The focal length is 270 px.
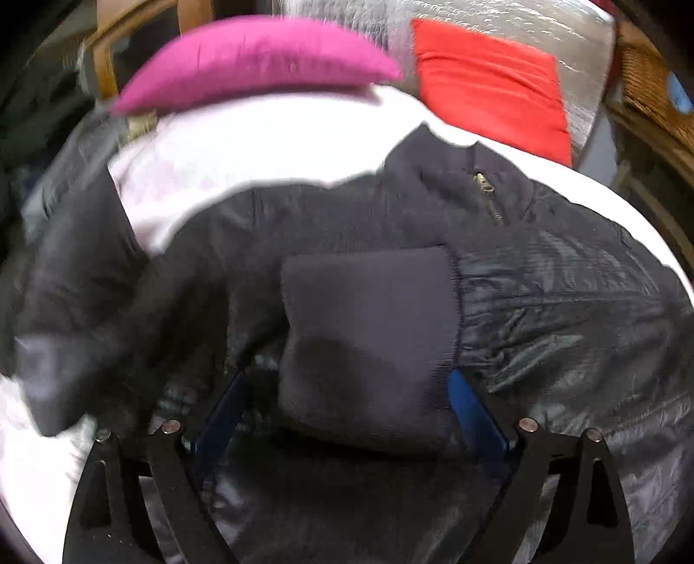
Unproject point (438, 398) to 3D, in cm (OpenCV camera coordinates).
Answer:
(4.0, 4.3, 10.4)

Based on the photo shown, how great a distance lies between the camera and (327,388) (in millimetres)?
104

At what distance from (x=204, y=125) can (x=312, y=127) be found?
0.15 meters

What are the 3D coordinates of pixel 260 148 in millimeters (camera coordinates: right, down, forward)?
(-102, -179, 269)

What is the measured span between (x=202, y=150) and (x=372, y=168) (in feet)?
0.73

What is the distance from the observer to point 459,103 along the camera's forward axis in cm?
37.7

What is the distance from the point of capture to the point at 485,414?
71 mm

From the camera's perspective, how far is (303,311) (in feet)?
0.38

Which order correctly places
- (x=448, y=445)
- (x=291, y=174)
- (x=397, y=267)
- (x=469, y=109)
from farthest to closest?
1. (x=469, y=109)
2. (x=291, y=174)
3. (x=397, y=267)
4. (x=448, y=445)

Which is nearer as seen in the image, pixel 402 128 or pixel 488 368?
pixel 488 368

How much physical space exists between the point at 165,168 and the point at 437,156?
1.139 ft

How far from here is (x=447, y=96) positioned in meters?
0.38

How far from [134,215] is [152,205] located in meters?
0.03

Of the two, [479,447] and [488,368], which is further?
[488,368]

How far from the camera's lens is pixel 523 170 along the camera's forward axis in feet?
0.83

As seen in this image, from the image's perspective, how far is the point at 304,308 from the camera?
0.379ft

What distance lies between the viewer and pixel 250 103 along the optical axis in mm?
251
